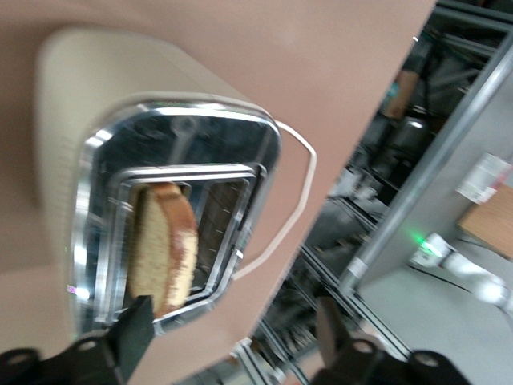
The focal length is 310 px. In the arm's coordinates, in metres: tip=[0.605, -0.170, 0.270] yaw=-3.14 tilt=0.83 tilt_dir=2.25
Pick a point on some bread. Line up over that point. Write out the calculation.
Bread: at (164, 245)
Going straight down, the gripper lands at: (193, 243)
Error right in the picture ≈ -0.015 m
Error up in the picture ≈ 0.000 m
Picture right, in the arm's axes = (cos(yaw), sin(yaw)) = (cos(-3.14), sin(-3.14)) = (-1.000, -0.002)
Picture up, in the arm's axes = (-sin(yaw), cos(yaw)) = (0.002, -1.000)
Move = error right × picture right + error up × picture up = -0.015 × (-1.000, -0.002) + 0.000 × (0.002, -1.000) = (0.015, 0.000) m
Goal = tip + move = (0.605, -0.170) + (0.015, 0.000) = (0.620, -0.170) m
Length of the move = √(0.015² + 0.000²) = 0.015 m
Already lined up (within 0.02 m)? 0.015 < 0.02, so yes
